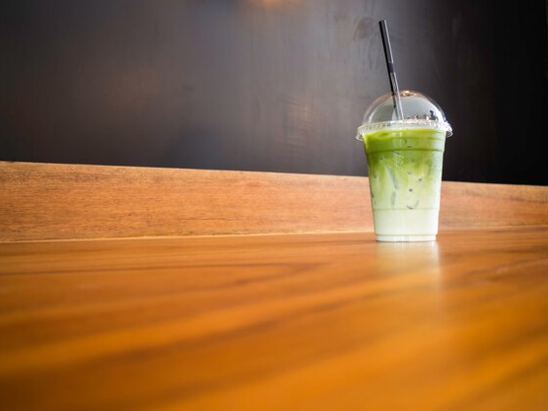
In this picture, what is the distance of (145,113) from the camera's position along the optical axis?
58.3 inches

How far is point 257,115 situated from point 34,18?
2.34 ft

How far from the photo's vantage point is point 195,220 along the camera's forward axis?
1063 millimetres

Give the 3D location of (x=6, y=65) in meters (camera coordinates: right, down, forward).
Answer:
(-0.65, -0.34, 1.25)

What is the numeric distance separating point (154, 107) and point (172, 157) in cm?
15

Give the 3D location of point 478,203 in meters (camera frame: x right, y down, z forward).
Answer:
(0.61, -0.01, 1.57)

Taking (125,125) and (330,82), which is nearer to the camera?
(125,125)

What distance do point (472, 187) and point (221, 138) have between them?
0.78 meters

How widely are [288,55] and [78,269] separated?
1631 mm

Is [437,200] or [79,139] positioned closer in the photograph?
[437,200]

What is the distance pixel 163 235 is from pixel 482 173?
6.51 feet

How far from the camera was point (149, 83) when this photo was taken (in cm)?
149

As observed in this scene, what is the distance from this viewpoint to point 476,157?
2547mm

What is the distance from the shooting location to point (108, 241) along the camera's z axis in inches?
30.7

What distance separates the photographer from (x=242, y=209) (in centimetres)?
113

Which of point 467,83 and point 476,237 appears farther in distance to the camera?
point 467,83

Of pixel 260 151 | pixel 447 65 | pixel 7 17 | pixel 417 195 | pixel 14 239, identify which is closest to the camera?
pixel 417 195

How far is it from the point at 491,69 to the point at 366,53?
961 mm

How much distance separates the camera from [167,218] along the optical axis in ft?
3.40

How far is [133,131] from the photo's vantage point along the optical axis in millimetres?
1451

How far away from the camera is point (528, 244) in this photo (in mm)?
579

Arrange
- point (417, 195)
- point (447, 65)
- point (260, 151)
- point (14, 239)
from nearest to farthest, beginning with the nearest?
point (417, 195)
point (14, 239)
point (260, 151)
point (447, 65)

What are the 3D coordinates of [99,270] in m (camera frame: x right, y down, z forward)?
(-0.10, 0.04, 0.30)
